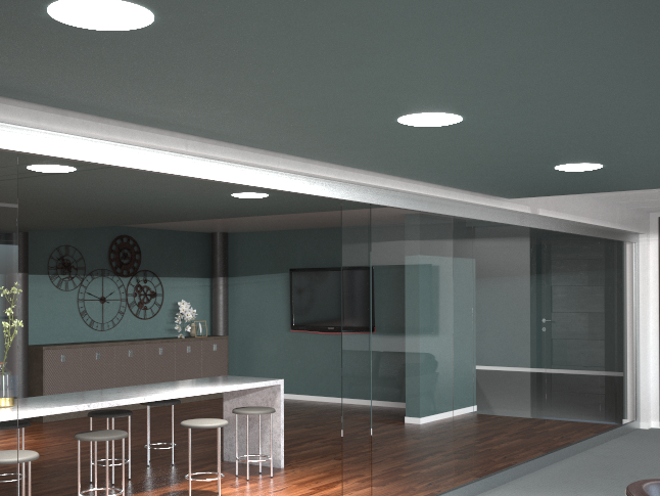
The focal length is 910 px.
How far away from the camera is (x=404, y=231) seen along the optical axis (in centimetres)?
543

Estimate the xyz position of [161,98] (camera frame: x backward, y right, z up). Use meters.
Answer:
(-3.12, -0.57, 0.51)

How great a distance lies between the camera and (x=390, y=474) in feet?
17.1

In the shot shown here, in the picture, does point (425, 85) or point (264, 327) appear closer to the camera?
point (425, 85)

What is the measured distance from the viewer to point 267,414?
7.18m

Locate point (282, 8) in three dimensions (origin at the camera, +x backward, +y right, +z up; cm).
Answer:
(-215, -11, 56)

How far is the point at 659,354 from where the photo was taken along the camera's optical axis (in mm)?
9095

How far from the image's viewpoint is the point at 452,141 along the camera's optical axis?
3.98 metres

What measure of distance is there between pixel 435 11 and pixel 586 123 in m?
1.58

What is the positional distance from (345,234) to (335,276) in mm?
6436

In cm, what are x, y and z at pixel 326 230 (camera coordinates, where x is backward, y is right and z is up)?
(-1161, -4, 22)

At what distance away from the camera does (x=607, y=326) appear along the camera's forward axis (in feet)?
27.5

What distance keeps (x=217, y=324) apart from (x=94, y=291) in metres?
2.01

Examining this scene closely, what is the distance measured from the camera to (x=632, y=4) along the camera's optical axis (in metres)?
2.11

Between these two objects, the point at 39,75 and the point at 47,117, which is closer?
the point at 39,75

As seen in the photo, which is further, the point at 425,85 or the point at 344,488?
the point at 344,488

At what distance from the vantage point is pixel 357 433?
4975 millimetres

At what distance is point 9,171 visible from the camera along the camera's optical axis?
3.26m

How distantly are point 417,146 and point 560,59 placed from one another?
1540mm

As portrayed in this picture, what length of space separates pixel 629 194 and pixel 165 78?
562 cm

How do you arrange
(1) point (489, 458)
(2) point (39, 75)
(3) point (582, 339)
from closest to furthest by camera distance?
1. (2) point (39, 75)
2. (1) point (489, 458)
3. (3) point (582, 339)

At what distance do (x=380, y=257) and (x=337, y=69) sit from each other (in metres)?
2.58

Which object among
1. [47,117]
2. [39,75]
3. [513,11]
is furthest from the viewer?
[47,117]
